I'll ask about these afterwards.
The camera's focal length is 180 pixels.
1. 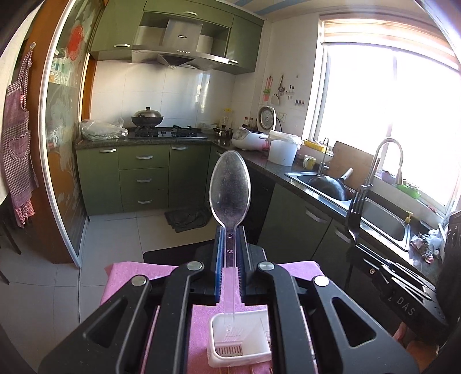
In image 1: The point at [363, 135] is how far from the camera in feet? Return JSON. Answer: {"value_ft": 3.4}
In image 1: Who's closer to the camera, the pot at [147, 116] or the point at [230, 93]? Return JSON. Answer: {"value": "pot at [147, 116]"}
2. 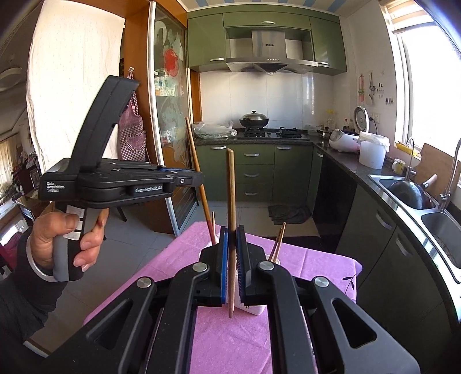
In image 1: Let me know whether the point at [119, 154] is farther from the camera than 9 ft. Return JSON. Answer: {"value": false}
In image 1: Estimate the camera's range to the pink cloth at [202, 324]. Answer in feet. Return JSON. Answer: {"value_ft": 0.9}
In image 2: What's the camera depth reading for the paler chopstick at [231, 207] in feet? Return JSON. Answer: {"value_ft": 0.4}
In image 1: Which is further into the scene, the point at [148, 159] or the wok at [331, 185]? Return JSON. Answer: {"value": "point at [148, 159]"}
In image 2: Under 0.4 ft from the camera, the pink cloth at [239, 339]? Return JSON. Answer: {"value": false}
